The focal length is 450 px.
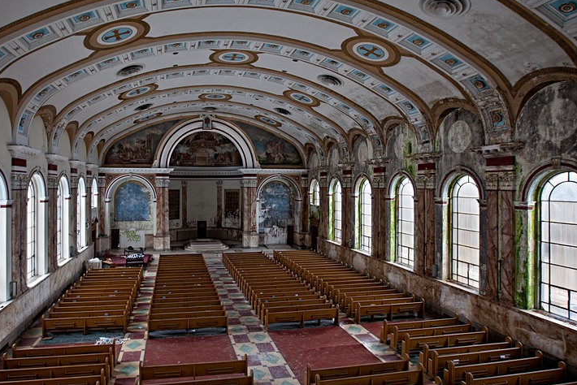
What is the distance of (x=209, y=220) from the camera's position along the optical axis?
121 ft

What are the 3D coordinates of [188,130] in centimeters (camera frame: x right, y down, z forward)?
(-722, -449, 3200)

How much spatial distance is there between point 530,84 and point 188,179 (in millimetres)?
27309

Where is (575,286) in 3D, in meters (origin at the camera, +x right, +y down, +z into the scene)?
(7.55, 2.48, 12.78)

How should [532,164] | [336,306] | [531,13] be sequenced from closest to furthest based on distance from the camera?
[531,13] < [532,164] < [336,306]

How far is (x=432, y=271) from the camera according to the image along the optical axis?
17985 millimetres

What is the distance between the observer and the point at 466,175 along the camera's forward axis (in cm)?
1654

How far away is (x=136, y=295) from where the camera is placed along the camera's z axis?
1920cm

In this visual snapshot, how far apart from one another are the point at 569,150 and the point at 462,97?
4.13 meters

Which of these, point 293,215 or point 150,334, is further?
point 293,215

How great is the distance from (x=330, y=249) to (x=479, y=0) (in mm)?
19933

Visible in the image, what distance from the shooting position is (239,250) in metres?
32.7

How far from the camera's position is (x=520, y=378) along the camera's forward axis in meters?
10.4

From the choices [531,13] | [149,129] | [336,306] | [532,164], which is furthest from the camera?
[149,129]

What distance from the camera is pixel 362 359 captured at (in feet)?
43.9

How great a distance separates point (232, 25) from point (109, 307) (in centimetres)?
1054

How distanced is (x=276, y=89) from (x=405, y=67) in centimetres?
851

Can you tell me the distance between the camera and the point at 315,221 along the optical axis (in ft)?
108

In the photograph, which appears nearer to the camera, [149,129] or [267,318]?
[267,318]

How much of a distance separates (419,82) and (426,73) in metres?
0.86

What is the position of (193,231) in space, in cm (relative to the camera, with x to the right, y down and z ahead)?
(-788, 317, 3656)

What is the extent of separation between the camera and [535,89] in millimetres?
13208

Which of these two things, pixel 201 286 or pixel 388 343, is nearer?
pixel 388 343
